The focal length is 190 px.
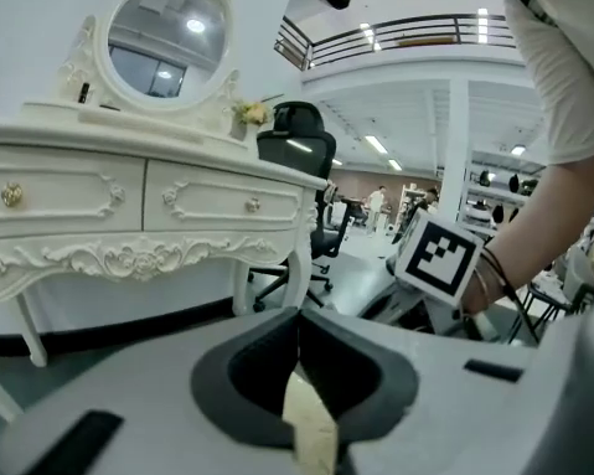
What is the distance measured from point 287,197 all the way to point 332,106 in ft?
12.86

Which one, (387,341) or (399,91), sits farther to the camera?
(399,91)

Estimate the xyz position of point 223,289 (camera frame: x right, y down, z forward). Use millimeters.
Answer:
(-378, 275, 934)

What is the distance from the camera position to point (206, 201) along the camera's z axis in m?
0.33

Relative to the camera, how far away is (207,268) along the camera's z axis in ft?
2.72

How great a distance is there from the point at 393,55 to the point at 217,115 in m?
2.66

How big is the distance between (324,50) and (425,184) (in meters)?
4.39

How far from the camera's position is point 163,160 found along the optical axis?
0.826 ft

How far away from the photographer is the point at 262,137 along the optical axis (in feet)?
2.86

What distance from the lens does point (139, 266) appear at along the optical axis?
0.869ft

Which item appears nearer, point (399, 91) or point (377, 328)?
point (377, 328)

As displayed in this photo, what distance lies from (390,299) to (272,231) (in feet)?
1.05

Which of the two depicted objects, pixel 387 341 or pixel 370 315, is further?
pixel 370 315

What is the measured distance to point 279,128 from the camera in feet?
2.66

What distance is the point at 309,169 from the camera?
2.644 ft

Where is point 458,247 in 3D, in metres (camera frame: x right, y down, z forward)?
(0.139, 0.012, 0.132)

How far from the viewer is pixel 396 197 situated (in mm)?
4867
